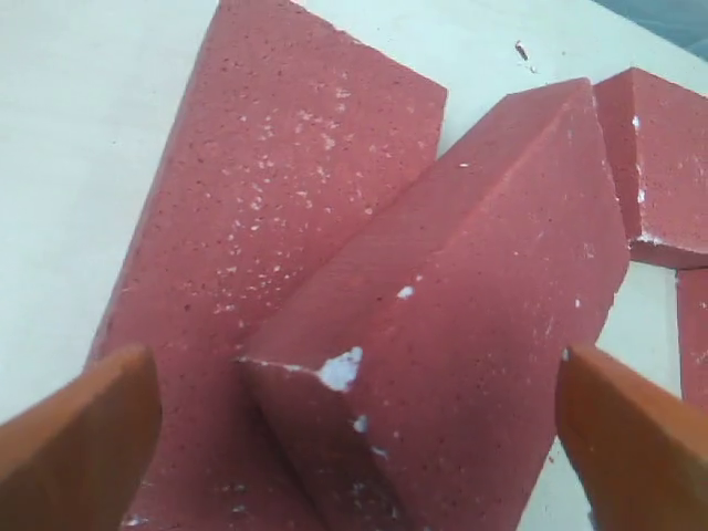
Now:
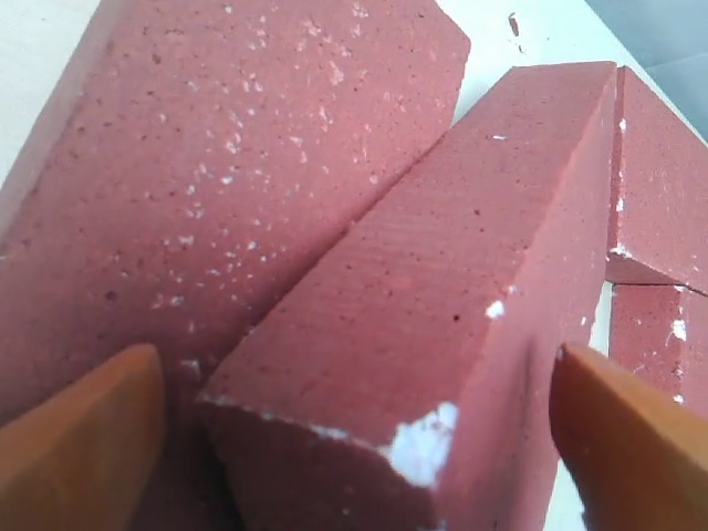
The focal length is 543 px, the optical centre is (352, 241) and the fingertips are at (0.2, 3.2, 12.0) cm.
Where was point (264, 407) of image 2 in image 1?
[263, 358]
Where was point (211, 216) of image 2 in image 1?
[247, 252]
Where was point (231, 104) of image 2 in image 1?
[252, 178]
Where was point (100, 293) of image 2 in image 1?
[181, 306]
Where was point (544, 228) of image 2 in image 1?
[464, 234]
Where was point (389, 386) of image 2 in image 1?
[329, 341]
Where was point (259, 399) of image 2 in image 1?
[261, 355]
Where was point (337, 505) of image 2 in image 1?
[313, 415]
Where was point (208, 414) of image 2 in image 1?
[239, 368]
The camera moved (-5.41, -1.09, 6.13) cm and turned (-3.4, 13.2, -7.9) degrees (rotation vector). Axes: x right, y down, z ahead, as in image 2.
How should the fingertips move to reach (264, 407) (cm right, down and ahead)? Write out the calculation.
Match in image 1: (263, 358)
Lens distortion: small
Without the rotation = (263, 358) rotated by (3.4, -13.2, 7.9) degrees = (115, 309)
Disparity in x = 115 - 264 = -149 px
Pixels from centre = 115 - 352 = -237 px
Depth = (focal length * move right - pixels from centre * move ahead) / disparity = (543 * (-5.41) - (-237) * 6.13) / (-149) = (-2937.63 - (-1452.81)) / (-149) = -1484.82 / (-149) = 10.0 cm
Right of the camera = (x - centre x) * depth / focal length = (264 - 352) * 10.0 / 543 = -1.6 cm
Down from the camera = (y - centre y) * depth / focal length = (407 - 241) * 10.0 / 543 = 3.1 cm
Offset = (right, down, depth) - fingertips = (-1.6, 3.1, 10.0) - (0.2, 3.2, 12.0) = (-1.8, -0.1, -2.0) cm
Between the fingers? yes
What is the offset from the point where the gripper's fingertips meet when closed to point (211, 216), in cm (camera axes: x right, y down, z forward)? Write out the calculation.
Match in image 1: (247, 252)
Lens distortion: small
Without the rotation = (247, 252) rotated by (3.4, -13.2, 7.9) degrees = (110, 195)
Disparity in x = 110 - 211 = -101 px
Pixels from centre = 110 - 352 = -242 px
Depth = (focal length * move right - pixels from centre * move ahead) / disparity = (543 * (-5.41) - (-242) * 6.13) / (-101) = (-2937.63 - (-1483.46)) / (-101) = -1454.17 / (-101) = 14.4 cm
Right of the camera = (x - centre x) * depth / focal length = (211 - 352) * 14.4 / 543 = -3.7 cm
Down from the camera = (y - centre y) * depth / focal length = (216 - 241) * 14.4 / 543 = -0.7 cm
Offset = (right, down, depth) - fingertips = (-3.7, -0.7, 14.4) - (0.2, 3.2, 12.0) = (-3.9, -3.9, 2.4) cm
Between the fingers? no
